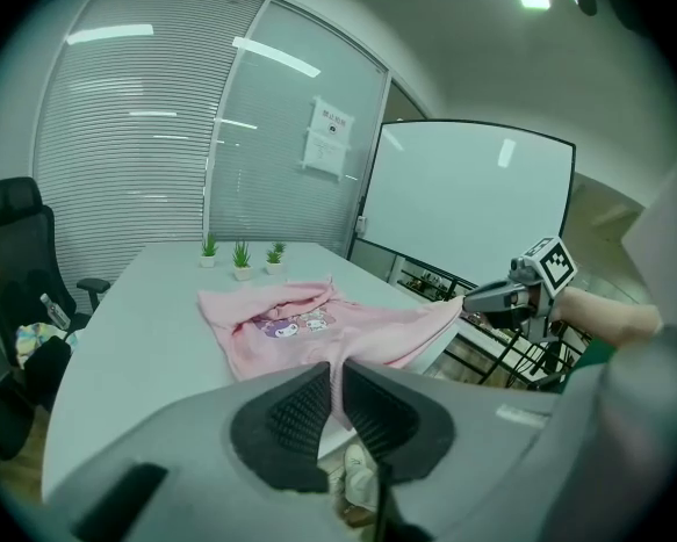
When point (x=452, y=289) and point (x=245, y=344) are compared by camera distance, the farther is point (x=452, y=289).
Between point (x=271, y=325) and point (x=402, y=219), the nearer to the camera turns out to be point (x=271, y=325).
Seen from the camera, point (x=232, y=226) lies at a depth of 36in.
Of point (x=380, y=203) and point (x=470, y=145), the more remote from the camera is point (x=380, y=203).
The direct distance between point (x=470, y=145) and point (x=245, y=344) works out to 51in.
From point (x=271, y=325) to point (x=232, y=226) it is 32in.
The vector from point (x=452, y=289) to point (x=380, y=203) has a length of 58in.
